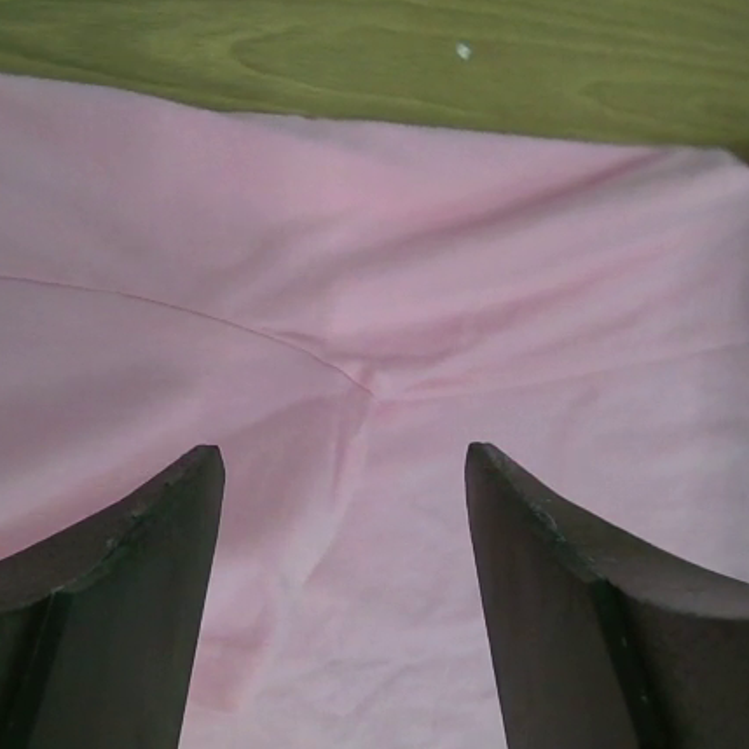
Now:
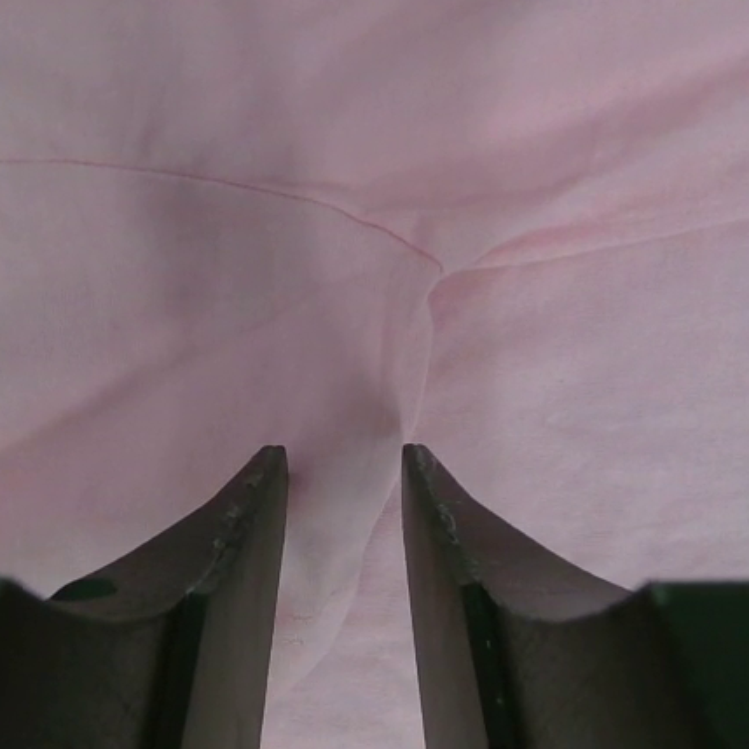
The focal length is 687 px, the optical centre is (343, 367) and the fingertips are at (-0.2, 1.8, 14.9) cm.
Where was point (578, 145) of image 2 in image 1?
[450, 331]
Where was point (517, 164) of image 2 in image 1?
[420, 338]
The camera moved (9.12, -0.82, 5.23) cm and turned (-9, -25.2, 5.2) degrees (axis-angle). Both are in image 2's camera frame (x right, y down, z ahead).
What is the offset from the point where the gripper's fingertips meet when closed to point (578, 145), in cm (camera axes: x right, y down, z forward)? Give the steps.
Match in image 1: (450, 331)
Lens distortion: small
Corrected for the turn = (450, 331) rotated by (9, 25.2, -5.2) degrees = (805, 174)
Disparity in x = 805 - 578 = 227 px
Pixels from centre = 805 - 343 = 462 px
Depth = (focal length · move right - pixels from centre · move ahead) / disparity = (687 · 9.12 - 462 · 5.23) / 227 = (6265.44 - 2416.26) / 227 = 3849.18 / 227 = 17.0 cm
Right of the camera = (x - centre x) · depth / focal length = (578 - 343) · 17.0 / 687 = 5.8 cm
Down from the camera = (y - centre y) · depth / focal length = (145 - 367) · 17.0 / 687 = -5.5 cm
From the fingertips = (right, down, depth) - fingertips = (5.8, -5.5, 17.0) - (-0.2, 1.8, 14.9) = (6.0, -7.3, 2.1) cm
Between the fingers? no
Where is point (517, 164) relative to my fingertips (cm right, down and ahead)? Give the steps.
Match in image 1: (420, 338)
Lens distortion: small
Corrected for the turn = (420, 338) rotated by (9, 25.2, -5.2) degrees = (762, 188)
Disparity in x = 762 - 517 = 245 px
Pixels from centre = 762 - 343 = 419 px
Depth = (focal length · move right - pixels from centre · move ahead) / disparity = (687 · 9.12 - 419 · 5.23) / 245 = (6265.44 - 2191.37) / 245 = 4074.07 / 245 = 16.6 cm
Right of the camera = (x - centre x) · depth / focal length = (517 - 343) · 16.6 / 687 = 4.2 cm
Down from the camera = (y - centre y) · depth / focal length = (164 - 367) · 16.6 / 687 = -4.9 cm
From the fingertips = (right, down, depth) - fingertips = (4.2, -4.9, 16.6) - (-0.2, 1.8, 14.9) = (4.4, -6.7, 1.7) cm
Between the fingers? no
